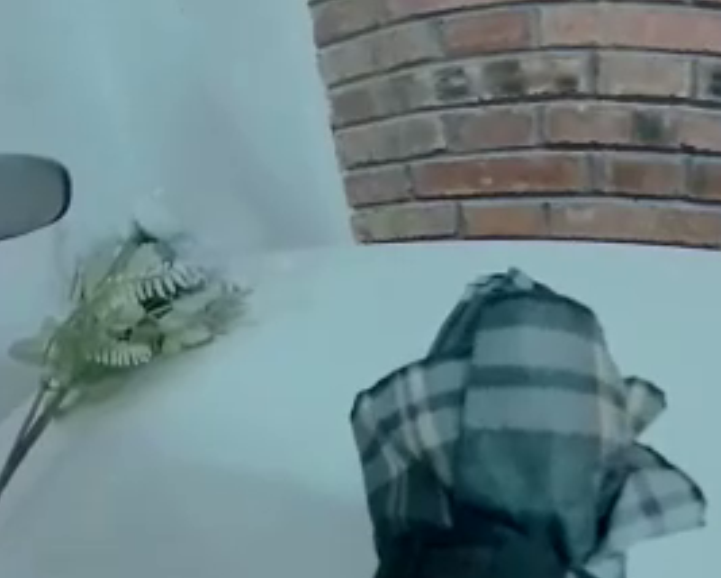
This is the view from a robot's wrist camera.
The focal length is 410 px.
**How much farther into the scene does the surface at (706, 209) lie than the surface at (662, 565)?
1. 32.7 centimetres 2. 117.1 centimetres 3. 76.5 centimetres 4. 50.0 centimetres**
1.

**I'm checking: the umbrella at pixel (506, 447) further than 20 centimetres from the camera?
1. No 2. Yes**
1.

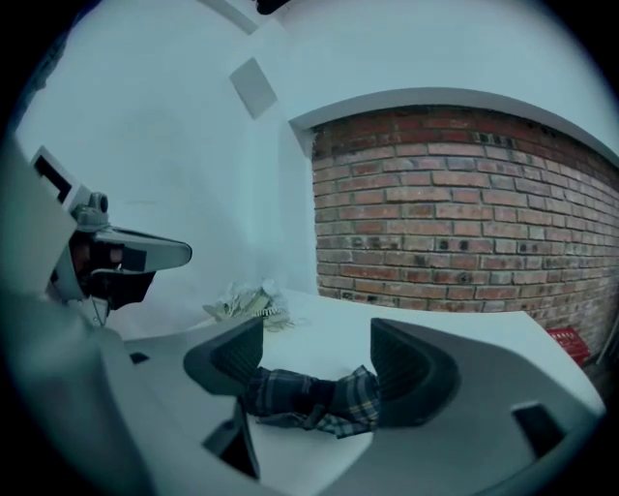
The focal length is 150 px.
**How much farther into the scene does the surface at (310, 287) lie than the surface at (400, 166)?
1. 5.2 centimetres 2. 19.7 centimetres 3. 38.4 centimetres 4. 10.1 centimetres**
2.

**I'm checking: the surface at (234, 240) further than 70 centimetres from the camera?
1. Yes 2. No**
2.

